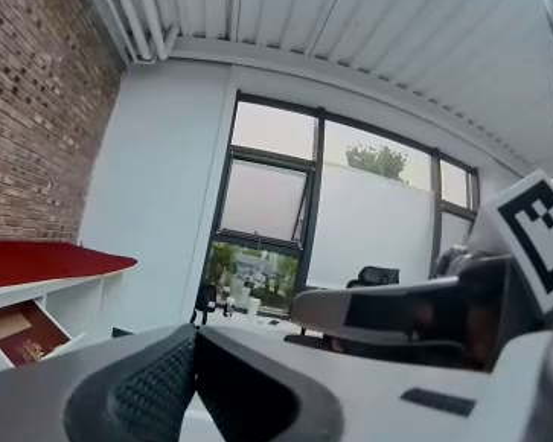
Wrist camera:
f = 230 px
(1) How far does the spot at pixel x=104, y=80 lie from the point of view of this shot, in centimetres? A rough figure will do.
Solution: 136 centimetres
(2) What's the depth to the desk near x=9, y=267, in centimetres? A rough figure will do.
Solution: 43 centimetres
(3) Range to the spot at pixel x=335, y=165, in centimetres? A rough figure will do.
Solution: 256 centimetres
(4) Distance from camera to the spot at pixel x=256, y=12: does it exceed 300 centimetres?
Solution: no
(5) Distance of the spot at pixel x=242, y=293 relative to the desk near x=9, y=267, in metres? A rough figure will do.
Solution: 1.88 metres
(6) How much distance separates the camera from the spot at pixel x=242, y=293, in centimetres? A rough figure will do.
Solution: 214 centimetres
